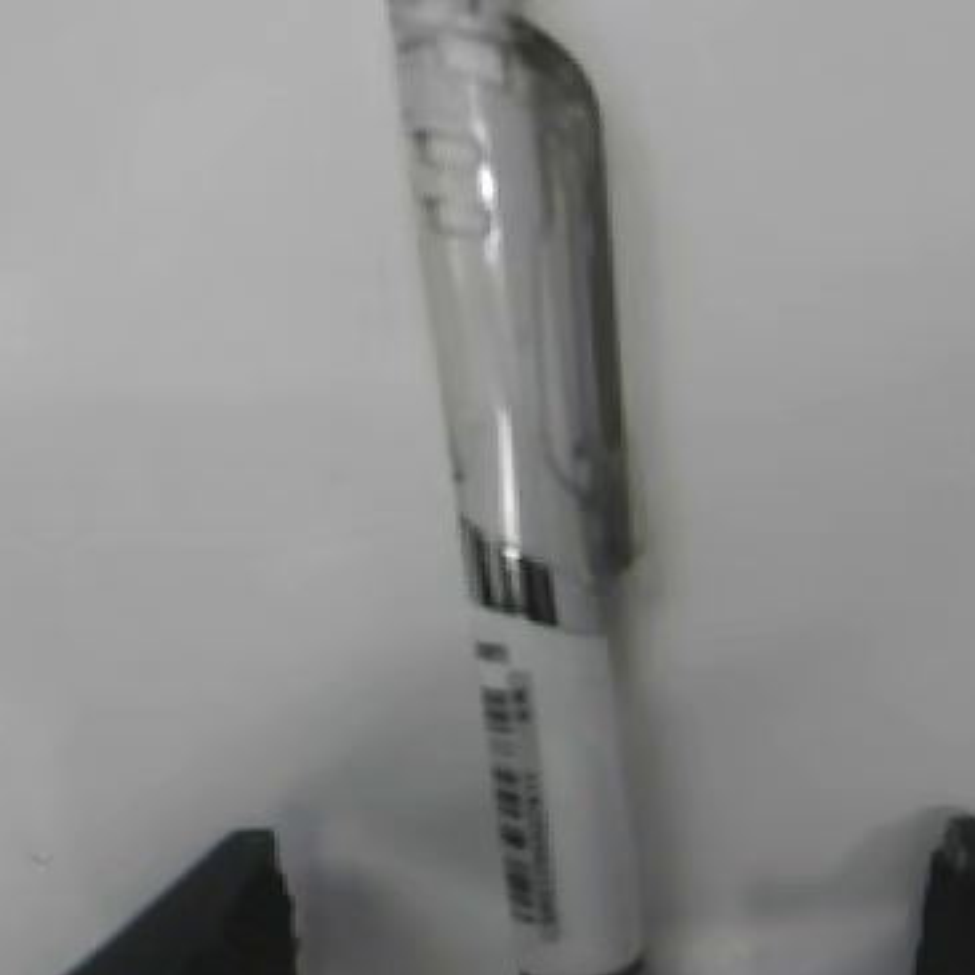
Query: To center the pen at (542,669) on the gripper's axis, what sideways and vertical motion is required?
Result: left: 0.5 cm, then up: 2.1 cm
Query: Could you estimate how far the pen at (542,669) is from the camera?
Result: about 11.0 cm
